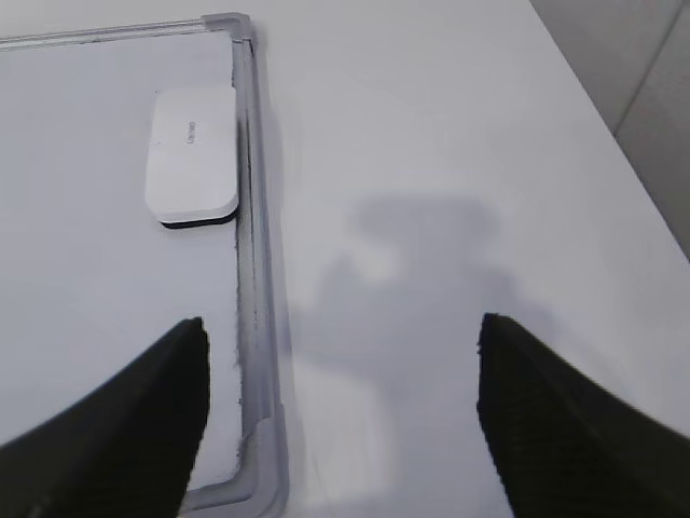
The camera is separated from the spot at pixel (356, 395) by 310 mm.
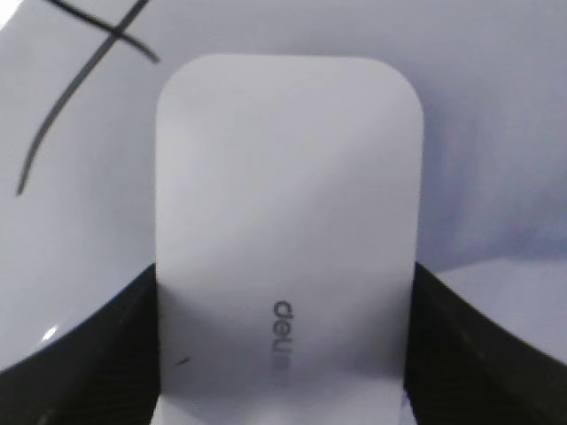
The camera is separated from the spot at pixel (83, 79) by 130 mm.
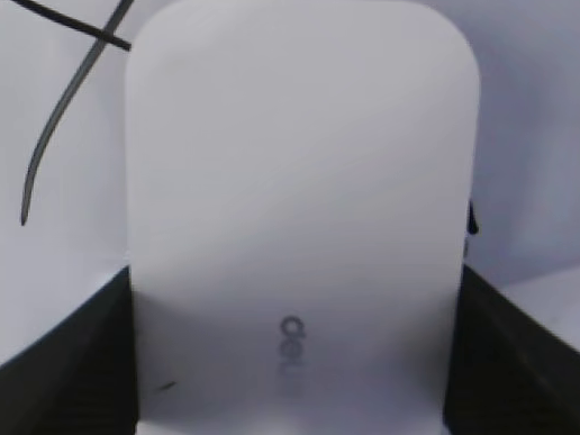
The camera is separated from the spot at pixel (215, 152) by 101 mm.
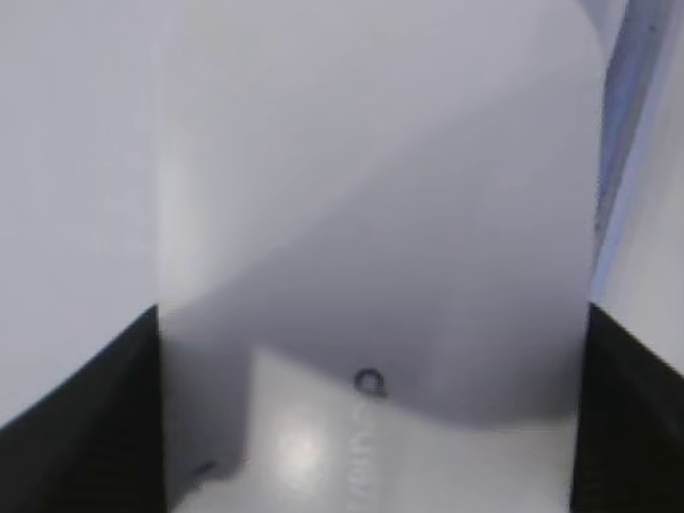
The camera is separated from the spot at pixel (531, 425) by 112 mm.
